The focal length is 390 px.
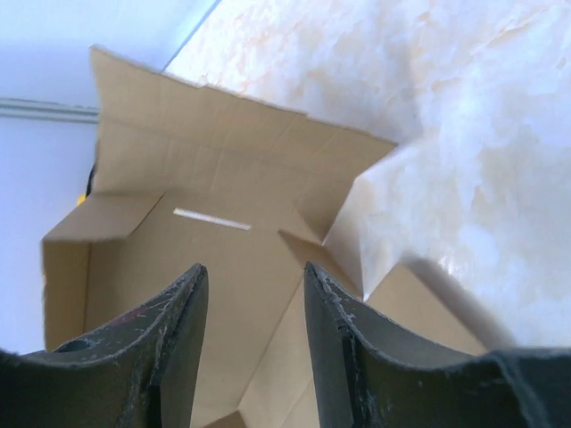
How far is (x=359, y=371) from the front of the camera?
0.216ft

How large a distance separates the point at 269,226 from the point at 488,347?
0.557 ft

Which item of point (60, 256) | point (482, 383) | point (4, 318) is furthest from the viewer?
point (4, 318)

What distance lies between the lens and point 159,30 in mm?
564

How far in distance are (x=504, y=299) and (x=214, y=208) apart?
19.8cm

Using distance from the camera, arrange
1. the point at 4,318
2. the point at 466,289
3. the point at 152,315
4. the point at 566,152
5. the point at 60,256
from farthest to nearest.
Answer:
the point at 4,318 > the point at 60,256 > the point at 466,289 > the point at 566,152 > the point at 152,315

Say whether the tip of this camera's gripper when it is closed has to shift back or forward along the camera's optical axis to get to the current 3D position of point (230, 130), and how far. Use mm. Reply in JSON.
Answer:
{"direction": "forward", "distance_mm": 89}

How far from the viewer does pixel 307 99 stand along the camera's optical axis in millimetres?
328

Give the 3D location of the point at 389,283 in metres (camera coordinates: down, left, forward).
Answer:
(0.047, -0.069, 0.263)

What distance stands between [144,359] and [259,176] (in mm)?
218

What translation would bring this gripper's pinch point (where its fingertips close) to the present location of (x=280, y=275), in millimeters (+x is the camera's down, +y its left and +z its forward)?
(33, -7, 195)

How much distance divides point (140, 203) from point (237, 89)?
0.206 metres

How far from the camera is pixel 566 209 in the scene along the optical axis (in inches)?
7.04

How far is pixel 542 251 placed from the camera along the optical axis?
7.37 inches

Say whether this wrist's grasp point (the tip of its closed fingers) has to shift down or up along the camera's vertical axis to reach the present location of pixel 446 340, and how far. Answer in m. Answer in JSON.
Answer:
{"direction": "down", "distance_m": 0.052}

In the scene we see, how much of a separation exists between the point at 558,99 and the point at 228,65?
0.347 metres

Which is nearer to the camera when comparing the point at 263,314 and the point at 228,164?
the point at 228,164

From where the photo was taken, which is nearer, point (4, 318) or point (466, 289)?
point (466, 289)

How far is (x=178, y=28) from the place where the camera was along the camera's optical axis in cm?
56.0

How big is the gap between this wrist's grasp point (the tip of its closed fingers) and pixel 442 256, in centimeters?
13.2

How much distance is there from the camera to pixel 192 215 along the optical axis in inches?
11.72

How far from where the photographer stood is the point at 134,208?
0.272 m

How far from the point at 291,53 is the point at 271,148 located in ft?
0.450

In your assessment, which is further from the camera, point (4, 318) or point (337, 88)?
point (4, 318)

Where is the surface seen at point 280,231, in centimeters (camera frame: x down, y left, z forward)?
(1.4, 0.5, 31.2)

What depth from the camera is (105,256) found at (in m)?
0.300

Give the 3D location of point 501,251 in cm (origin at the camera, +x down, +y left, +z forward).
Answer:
(1.9, -11.1, 20.3)
